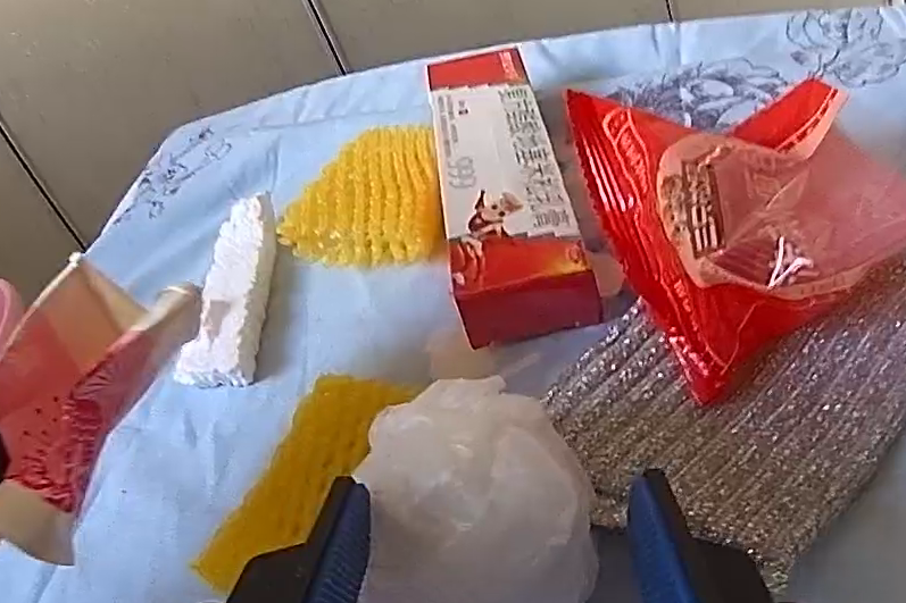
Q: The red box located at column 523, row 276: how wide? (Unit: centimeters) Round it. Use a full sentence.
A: To grasp the red box located at column 523, row 276, the gripper must open about 4 cm.
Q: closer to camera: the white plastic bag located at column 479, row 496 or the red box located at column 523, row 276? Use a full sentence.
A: Of the red box located at column 523, row 276 and the white plastic bag located at column 479, row 496, the one nearer the lens is the white plastic bag.
